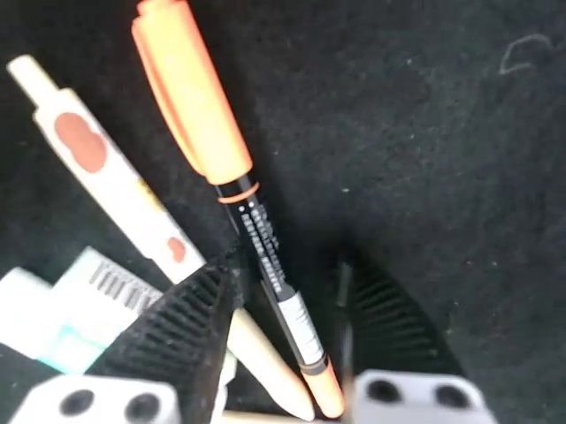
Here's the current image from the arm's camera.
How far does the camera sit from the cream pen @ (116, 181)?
10.2 cm

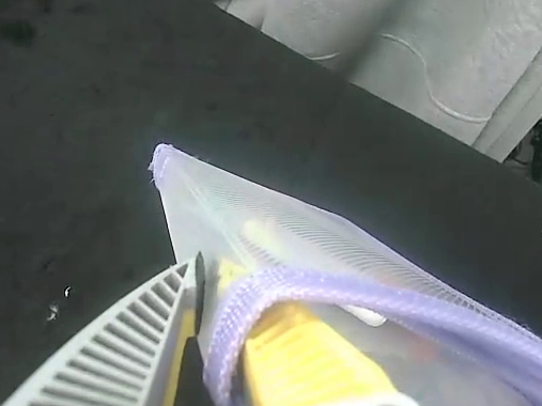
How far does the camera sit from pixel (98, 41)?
36.4 cm

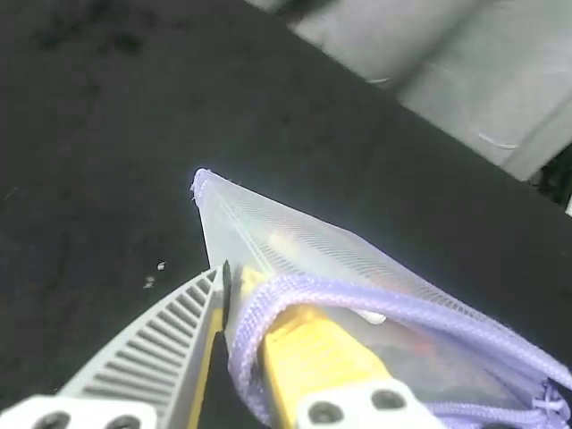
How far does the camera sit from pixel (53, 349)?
27.9 cm

